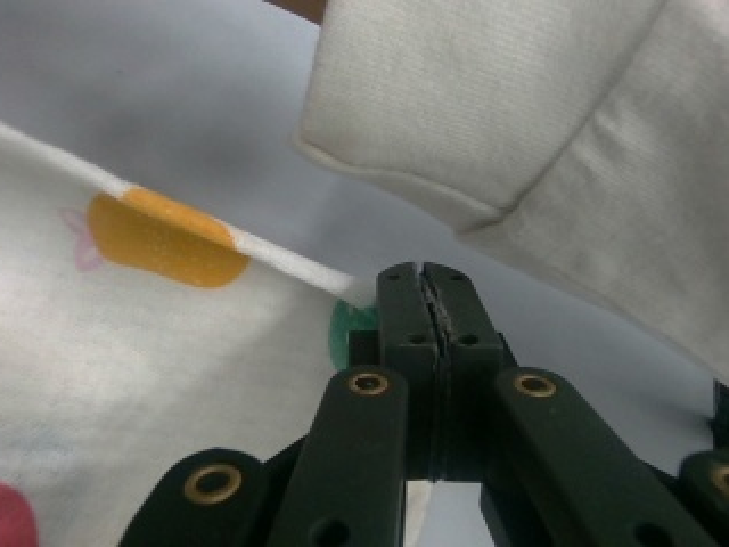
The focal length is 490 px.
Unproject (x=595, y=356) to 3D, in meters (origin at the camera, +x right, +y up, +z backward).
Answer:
(0.086, -0.031, -0.182)

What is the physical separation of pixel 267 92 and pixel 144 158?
0.165 feet

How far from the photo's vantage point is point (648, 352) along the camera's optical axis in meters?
0.20

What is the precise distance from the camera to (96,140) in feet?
0.44

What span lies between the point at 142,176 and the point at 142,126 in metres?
0.02

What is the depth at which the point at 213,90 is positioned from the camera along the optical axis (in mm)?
157

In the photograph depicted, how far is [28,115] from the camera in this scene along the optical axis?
128mm

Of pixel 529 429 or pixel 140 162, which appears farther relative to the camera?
pixel 140 162

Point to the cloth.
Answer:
(99,377)

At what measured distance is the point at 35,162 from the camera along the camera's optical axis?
107 mm

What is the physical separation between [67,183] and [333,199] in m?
0.07

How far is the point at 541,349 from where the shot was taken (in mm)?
171

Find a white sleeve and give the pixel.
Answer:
(620,147)

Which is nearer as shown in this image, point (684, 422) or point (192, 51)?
point (192, 51)

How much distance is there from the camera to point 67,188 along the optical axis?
0.12 m

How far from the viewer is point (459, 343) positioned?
8.3 cm

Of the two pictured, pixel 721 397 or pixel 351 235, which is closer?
pixel 351 235

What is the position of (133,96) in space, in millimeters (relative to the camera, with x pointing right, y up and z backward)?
(-67, 51, -143)

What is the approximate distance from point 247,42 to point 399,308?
0.416ft
